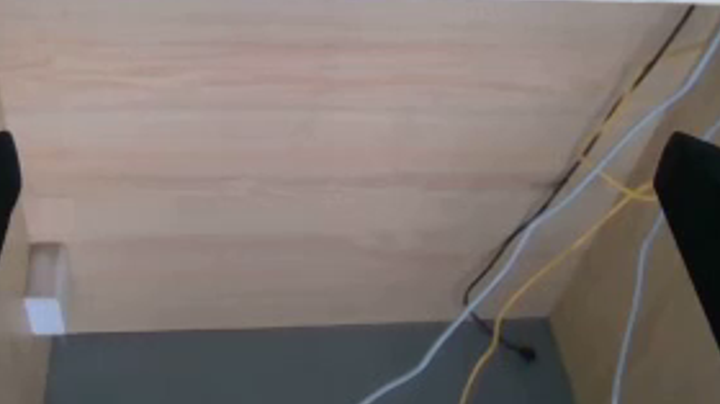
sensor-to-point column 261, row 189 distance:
40.8 inches
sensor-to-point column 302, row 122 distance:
38.1 inches
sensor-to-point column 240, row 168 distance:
39.6 inches
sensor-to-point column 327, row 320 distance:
50.5 inches
